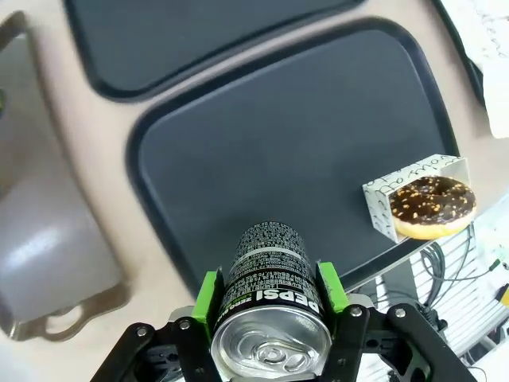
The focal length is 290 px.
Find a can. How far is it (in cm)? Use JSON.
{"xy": [272, 305], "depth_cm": 9.6}
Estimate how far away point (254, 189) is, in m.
0.290
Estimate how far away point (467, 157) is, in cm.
30.2
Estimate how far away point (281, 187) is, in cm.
29.1
